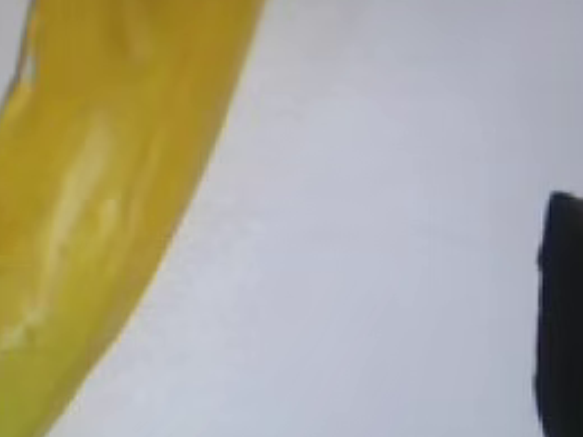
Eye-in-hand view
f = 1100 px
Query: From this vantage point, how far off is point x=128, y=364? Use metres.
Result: 0.231
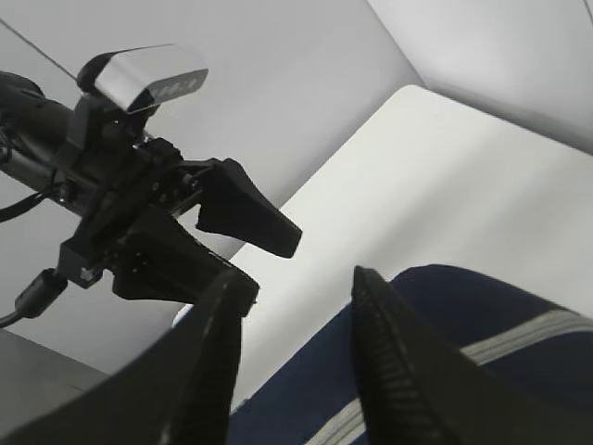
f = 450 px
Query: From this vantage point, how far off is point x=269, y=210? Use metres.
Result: 0.338
